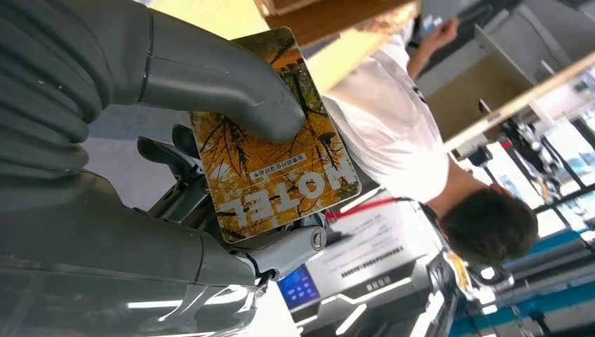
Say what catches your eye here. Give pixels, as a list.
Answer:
- room key [273,154]

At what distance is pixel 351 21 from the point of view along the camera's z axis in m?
0.29

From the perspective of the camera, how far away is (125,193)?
207.9cm
